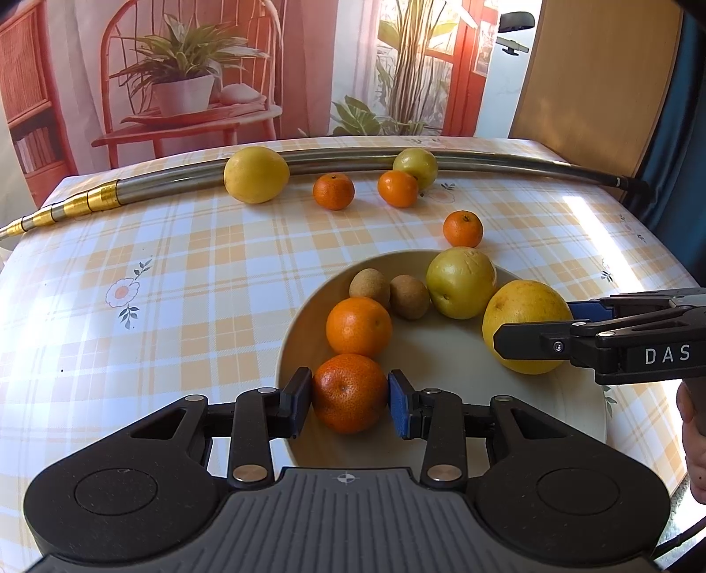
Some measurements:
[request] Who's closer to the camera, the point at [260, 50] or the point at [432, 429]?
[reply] point at [432, 429]
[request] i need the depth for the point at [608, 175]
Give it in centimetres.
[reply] 44.3
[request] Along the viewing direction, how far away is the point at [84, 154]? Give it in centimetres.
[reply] 55.2
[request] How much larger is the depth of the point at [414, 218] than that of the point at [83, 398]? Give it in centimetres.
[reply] 14.7
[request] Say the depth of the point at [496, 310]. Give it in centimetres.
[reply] 17.8
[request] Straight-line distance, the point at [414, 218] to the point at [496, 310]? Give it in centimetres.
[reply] 15.0
